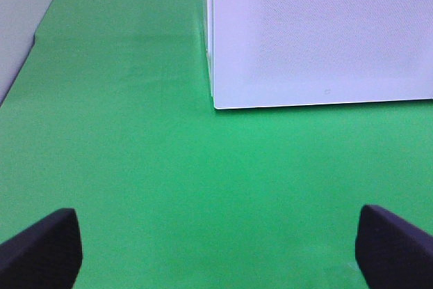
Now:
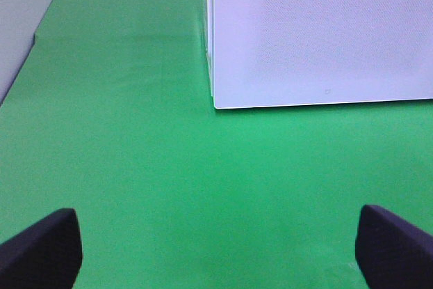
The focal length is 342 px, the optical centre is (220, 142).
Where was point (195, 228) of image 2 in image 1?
[195, 228]
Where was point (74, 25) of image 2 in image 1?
[74, 25]
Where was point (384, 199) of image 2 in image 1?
[383, 199]
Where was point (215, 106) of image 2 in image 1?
[215, 107]
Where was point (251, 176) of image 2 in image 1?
[251, 176]
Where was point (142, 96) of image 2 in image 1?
[142, 96]
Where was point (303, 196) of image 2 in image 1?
[303, 196]
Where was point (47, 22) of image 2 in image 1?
[47, 22]
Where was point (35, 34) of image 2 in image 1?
[35, 34]
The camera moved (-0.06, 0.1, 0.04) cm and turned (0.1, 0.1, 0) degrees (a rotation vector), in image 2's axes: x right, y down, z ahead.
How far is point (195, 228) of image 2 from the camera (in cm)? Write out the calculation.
In image 1: (195, 228)
Lens distortion: small
With the camera's turn undone = (195, 228) rotated by (-0.1, -0.1, 0) degrees = (194, 229)
Parallax in x = 194 - 195 = -1 px, too small to triangulate
Estimated depth ≈ 42.0 cm
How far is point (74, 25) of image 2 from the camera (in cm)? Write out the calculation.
In image 1: (74, 25)
Lens distortion: small
With the camera's turn undone = (74, 25) rotated by (-0.1, -0.1, 0) degrees = (73, 26)
Parallax in x = 73 - 74 = -1 px, too small to triangulate
Estimated depth ≈ 78.0 cm
